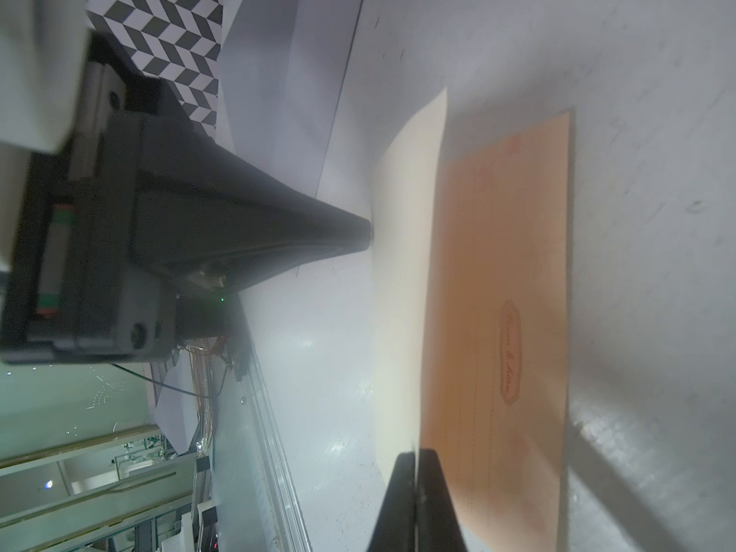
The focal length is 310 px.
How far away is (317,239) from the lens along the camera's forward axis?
0.132 metres

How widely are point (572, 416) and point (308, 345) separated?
17.6 centimetres

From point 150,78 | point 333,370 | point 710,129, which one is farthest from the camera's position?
point 333,370

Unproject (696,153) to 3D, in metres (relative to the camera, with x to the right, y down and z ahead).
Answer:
(0.075, -0.026, 0.067)

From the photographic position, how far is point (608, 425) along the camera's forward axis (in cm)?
8.1

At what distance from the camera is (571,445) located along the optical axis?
89 millimetres

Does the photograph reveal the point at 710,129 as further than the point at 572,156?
No

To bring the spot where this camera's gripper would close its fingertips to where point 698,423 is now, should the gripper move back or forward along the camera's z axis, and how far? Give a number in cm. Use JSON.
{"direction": "back", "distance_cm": 2.6}

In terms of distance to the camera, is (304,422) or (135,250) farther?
(304,422)

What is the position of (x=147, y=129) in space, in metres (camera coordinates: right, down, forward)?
(-0.072, -0.045, 0.106)

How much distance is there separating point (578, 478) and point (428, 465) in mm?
46

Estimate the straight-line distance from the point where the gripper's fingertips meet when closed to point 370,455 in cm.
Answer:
8.5

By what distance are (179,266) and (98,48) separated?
0.251ft

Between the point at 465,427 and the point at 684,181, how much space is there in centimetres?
9.7

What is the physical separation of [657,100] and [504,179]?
0.132ft

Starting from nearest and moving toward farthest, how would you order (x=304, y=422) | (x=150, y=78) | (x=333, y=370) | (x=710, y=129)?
(x=710, y=129) < (x=150, y=78) < (x=333, y=370) < (x=304, y=422)

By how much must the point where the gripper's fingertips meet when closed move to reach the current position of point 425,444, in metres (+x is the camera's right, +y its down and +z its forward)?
(0.016, 0.016, 0.040)

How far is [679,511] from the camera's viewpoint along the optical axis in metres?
0.070

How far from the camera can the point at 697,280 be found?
6.7cm

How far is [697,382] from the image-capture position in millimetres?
67

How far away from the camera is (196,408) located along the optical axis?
23.52 inches

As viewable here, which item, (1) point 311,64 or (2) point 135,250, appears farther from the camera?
(1) point 311,64

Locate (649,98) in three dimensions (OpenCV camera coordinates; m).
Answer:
(0.070, -0.041, 0.074)

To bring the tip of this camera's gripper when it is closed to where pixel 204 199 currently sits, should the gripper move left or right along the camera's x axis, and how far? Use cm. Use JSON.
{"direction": "left", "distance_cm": 6.7}

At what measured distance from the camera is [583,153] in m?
0.086

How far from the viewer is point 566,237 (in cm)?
8.9

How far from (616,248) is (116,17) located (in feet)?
2.094
